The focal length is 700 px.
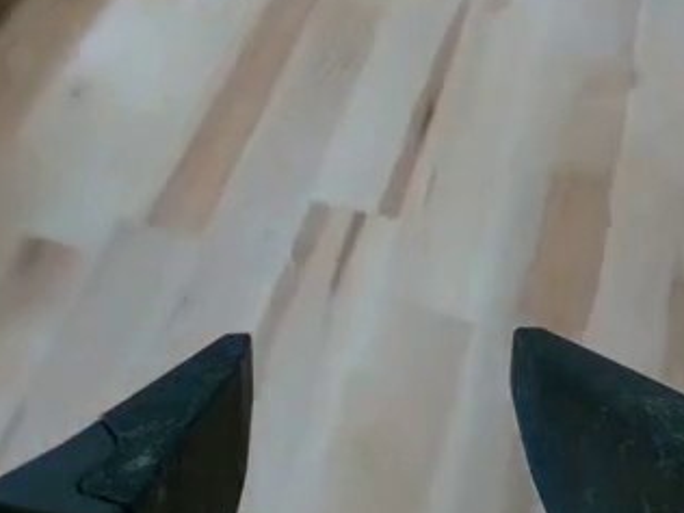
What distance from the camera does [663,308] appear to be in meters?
0.295

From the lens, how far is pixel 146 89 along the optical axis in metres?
0.387

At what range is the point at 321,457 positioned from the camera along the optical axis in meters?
0.274

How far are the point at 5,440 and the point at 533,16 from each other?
340 millimetres

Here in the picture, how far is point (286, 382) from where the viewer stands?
0.954ft

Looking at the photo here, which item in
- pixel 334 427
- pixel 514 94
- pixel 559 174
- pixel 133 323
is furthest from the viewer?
pixel 514 94

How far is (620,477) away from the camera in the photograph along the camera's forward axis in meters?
0.076

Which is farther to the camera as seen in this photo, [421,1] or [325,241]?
[421,1]

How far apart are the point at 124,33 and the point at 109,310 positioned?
188 mm

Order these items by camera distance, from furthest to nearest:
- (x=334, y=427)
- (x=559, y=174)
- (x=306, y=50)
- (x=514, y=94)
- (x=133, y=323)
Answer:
(x=306, y=50) > (x=514, y=94) > (x=559, y=174) > (x=133, y=323) > (x=334, y=427)

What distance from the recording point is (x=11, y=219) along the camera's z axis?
13.64 inches

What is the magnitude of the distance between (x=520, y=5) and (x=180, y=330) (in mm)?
259

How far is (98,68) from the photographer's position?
1.307ft

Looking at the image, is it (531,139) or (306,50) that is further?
(306,50)

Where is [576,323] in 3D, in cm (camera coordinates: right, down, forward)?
(9.6, 2.8, 29.5)

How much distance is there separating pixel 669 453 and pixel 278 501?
0.219 metres

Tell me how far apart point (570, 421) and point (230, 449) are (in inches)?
1.67

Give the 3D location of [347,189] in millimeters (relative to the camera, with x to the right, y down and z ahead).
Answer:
(2, -33, 339)

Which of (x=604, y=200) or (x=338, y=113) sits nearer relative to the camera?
(x=604, y=200)

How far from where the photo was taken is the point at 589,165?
33.5 cm

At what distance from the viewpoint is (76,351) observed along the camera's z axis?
305mm

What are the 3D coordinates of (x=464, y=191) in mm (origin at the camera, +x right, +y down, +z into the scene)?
(57, -31, 333)

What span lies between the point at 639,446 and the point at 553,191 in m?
0.270
